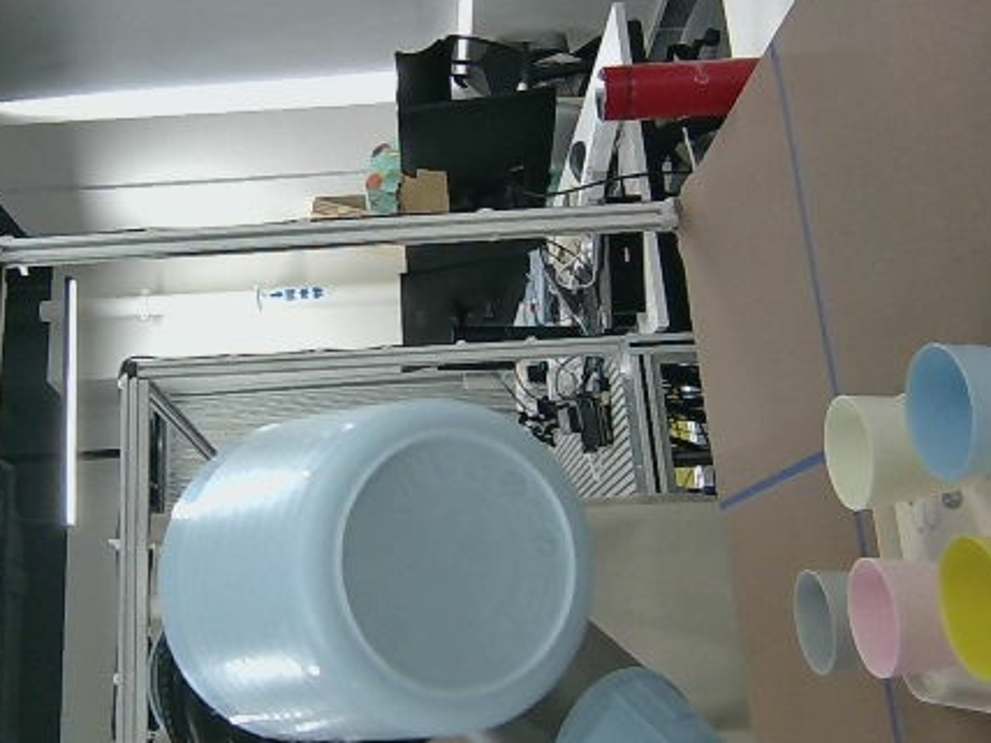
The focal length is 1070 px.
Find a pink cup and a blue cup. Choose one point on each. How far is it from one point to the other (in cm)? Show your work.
Pink cup: pixel (892, 591), depth ≈ 66.1 cm
Blue cup: pixel (989, 410), depth ≈ 55.4 cm
Gap across the image ≈ 11.8 cm
Depth gap = 66.1 - 55.4 = 10.7 cm
Distance = sqrt(gap across the image^2 + depth gap^2) = sqrt(11.8^2 + 10.7^2) = 15.9 cm
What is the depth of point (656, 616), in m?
1.811
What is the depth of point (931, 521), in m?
0.778
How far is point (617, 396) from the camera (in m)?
2.046
